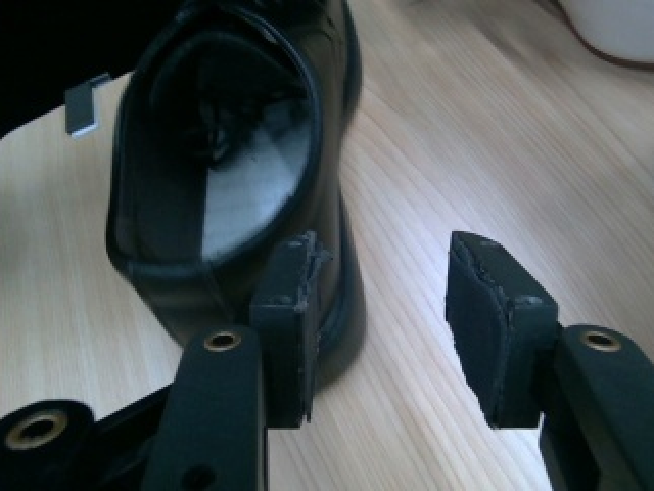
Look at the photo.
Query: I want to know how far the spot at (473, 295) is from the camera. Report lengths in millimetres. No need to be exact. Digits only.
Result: 83
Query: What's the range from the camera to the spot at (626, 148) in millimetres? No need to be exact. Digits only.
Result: 212
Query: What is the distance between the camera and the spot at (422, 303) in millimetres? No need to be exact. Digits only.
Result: 203
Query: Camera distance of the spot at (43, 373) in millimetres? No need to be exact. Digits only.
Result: 235
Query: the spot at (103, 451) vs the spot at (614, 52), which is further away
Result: spot at (614, 52)
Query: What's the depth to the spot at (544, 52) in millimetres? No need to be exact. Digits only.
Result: 250
